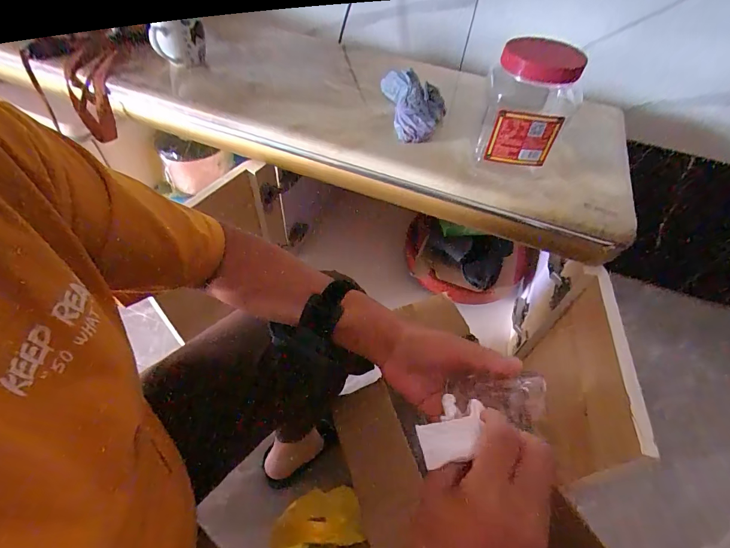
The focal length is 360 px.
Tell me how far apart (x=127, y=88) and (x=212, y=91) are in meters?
0.141

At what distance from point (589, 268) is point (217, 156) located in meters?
0.810

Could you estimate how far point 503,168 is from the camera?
0.535 meters

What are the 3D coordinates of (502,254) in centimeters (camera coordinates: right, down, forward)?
(28.0, -4.0, 73.7)

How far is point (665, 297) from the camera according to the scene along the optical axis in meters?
1.090

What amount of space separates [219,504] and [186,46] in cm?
83.7

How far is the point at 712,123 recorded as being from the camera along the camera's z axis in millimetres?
939

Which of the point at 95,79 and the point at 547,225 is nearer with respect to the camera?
the point at 547,225

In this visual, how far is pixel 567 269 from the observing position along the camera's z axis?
577 mm

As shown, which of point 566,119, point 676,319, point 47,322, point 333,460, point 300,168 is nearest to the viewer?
point 47,322

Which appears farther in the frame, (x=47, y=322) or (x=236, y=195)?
(x=236, y=195)

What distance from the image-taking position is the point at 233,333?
478 millimetres

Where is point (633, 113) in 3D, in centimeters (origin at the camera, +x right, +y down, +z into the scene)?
(67.1, -40.2, 90.4)

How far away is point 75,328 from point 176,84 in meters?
0.630

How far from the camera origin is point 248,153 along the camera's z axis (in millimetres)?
625

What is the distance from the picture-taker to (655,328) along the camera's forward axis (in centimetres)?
102.0

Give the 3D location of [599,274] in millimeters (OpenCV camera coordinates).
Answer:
(335, 1, 516)

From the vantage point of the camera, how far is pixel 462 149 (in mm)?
593

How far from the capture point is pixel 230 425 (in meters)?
0.493

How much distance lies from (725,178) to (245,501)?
4.423 feet

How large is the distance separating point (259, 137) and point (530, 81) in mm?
407

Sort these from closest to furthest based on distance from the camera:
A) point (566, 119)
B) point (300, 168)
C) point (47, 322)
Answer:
1. point (47, 322)
2. point (566, 119)
3. point (300, 168)

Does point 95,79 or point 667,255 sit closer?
point 95,79
